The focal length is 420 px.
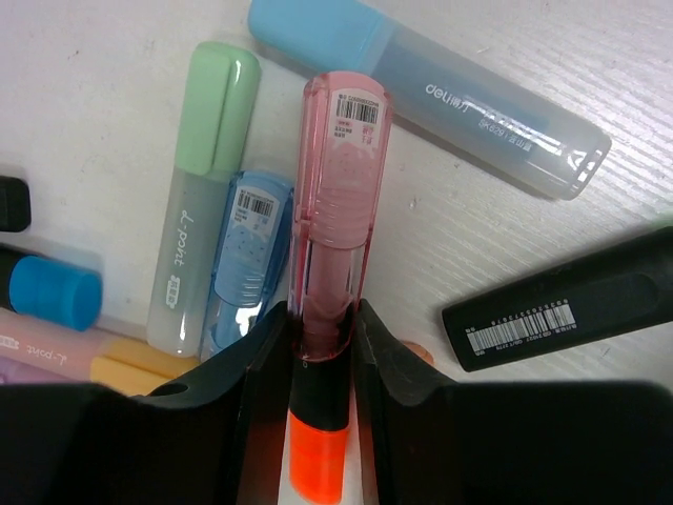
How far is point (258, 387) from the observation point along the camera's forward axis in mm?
81

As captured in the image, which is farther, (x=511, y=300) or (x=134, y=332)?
(x=134, y=332)

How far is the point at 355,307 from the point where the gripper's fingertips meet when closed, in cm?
1.9

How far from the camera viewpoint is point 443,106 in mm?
124

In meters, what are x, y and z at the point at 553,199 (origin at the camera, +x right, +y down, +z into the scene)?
(0.070, -0.018, 0.135)

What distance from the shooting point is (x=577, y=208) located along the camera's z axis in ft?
0.440

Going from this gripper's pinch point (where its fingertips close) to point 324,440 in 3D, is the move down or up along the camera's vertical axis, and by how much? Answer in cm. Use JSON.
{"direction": "down", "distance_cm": 4.4}

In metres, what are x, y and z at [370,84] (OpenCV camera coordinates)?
(0.009, -0.047, 0.113)

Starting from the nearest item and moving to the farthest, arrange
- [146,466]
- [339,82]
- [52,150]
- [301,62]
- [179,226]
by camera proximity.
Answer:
[146,466] < [339,82] < [301,62] < [179,226] < [52,150]

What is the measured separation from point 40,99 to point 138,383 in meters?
0.126

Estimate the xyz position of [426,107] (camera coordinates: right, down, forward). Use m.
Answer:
(0.027, -0.045, 0.125)

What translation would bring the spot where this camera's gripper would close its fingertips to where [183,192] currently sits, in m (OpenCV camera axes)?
(-0.051, -0.042, 0.001)

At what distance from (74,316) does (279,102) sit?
12.2 cm

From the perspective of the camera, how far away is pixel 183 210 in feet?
0.500

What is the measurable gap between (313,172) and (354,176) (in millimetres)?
12

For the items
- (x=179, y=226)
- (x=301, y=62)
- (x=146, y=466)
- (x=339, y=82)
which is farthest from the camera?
(x=179, y=226)

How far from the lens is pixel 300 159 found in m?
0.122

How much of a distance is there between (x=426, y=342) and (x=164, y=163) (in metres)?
0.123

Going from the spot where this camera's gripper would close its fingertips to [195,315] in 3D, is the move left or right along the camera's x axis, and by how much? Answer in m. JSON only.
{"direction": "left", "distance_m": 0.050}

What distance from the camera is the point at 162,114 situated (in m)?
0.161

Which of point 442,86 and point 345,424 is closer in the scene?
point 442,86

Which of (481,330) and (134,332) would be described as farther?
(134,332)

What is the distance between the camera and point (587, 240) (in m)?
0.135

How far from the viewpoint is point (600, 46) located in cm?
12.5

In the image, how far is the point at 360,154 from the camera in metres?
0.116

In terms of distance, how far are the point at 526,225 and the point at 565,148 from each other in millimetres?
28

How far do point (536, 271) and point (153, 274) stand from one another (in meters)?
0.150
